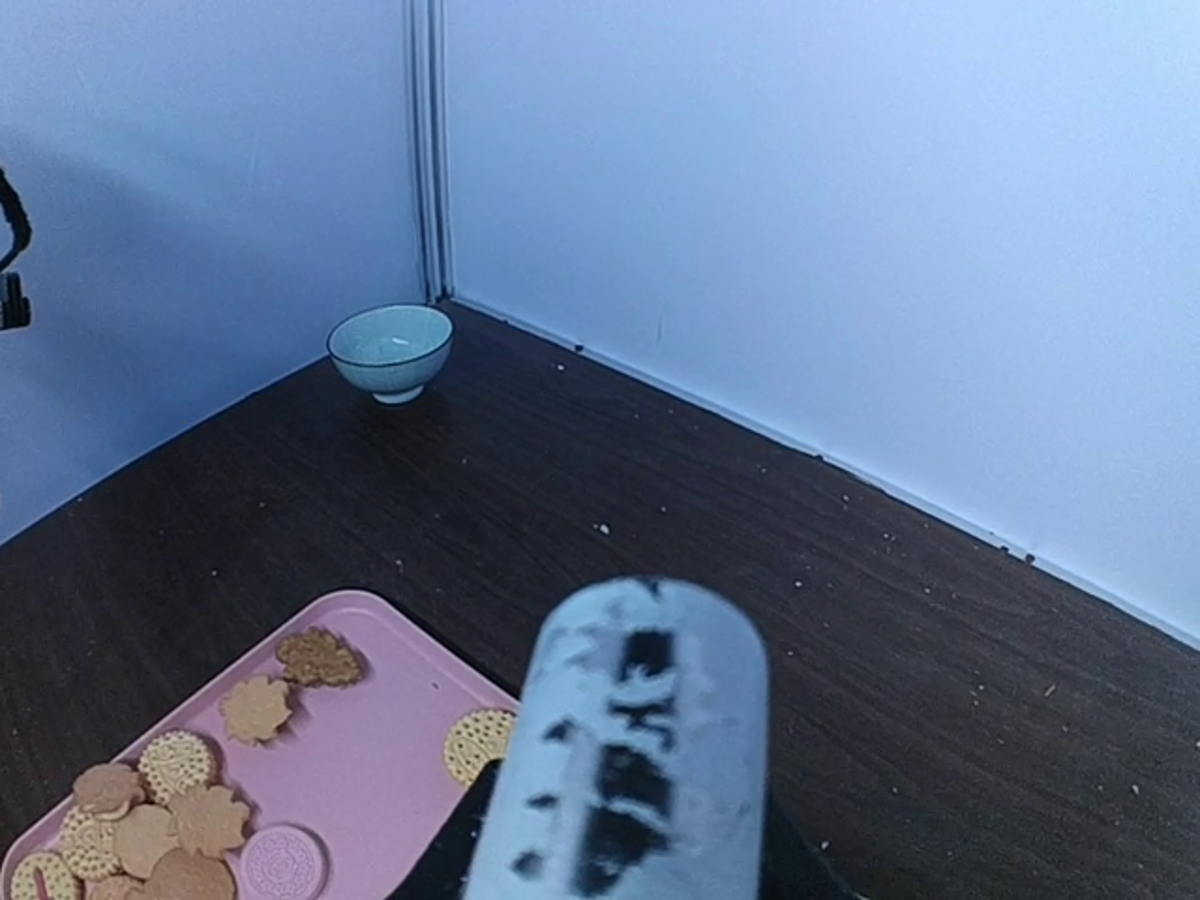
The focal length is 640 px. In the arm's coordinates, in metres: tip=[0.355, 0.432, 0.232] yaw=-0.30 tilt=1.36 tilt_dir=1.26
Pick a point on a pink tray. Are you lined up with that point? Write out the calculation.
Pink tray: at (357, 773)
Where the gripper would land if lowered vertically: (619, 786)
Error right in the image ≈ -0.125 m
Error up in the image ≈ 0.086 m
Image right, in the arm's axes = (cos(yaw), sin(yaw)) = (cos(-0.30), sin(-0.30)) = (0.955, -0.296)
Image up, in the arm's axes = (-sin(yaw), cos(yaw)) = (0.296, 0.955)
Move = error right × image right + error up × image up = -0.125 × (0.955, -0.296) + 0.086 × (0.296, 0.955) = (-0.094, 0.119) m
Goal = tip + move = (0.355, 0.432) + (-0.094, 0.119) = (0.261, 0.551) m
Distance to move = √((-0.094)² + 0.119²) = 0.152 m
Lined up (within 0.02 m)? 0.152 ≥ 0.02, so no
